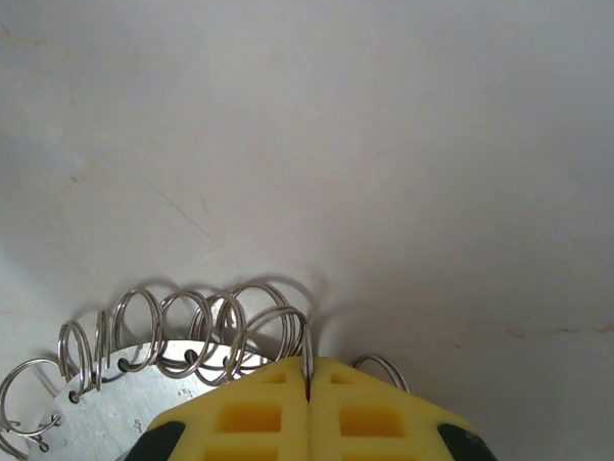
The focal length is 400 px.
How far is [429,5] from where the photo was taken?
85 mm

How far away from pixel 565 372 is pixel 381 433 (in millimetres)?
44

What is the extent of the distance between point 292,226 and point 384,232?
0.022m

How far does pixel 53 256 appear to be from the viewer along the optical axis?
125mm

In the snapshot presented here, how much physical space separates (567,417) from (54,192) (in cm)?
14.8

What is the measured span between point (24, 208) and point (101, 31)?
61mm

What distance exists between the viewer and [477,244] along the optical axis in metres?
0.087

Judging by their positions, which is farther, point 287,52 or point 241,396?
point 287,52

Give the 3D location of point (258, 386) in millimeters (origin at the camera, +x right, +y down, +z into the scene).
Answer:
(-9, 29, 75)

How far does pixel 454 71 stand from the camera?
0.085 meters

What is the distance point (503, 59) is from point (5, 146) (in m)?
0.144

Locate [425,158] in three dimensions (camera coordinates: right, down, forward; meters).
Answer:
(0.026, -0.016, 0.088)

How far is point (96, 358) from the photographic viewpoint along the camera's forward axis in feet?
0.381

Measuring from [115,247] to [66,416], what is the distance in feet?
0.177

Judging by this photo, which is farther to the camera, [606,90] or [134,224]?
[134,224]

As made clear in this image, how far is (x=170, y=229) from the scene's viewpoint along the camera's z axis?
0.362 ft

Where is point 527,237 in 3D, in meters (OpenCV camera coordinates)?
(0.046, 0.002, 0.084)

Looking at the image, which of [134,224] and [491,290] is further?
[134,224]

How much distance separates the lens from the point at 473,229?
0.087 metres

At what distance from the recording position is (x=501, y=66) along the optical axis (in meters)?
0.082

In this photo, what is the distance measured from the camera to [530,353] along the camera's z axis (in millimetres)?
86
